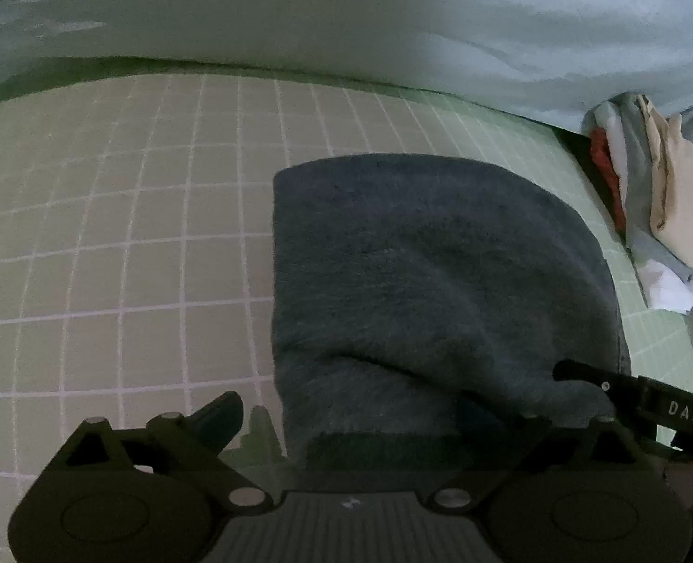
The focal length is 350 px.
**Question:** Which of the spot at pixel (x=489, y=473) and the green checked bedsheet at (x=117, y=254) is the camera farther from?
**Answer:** The green checked bedsheet at (x=117, y=254)

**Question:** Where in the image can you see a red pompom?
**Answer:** No red pompom in view

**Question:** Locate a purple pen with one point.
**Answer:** Can't see any purple pen

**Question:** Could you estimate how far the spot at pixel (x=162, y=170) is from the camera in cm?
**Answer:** About 20.9 cm

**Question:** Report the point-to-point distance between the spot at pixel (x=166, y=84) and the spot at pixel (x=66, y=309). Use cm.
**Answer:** About 23.6 cm

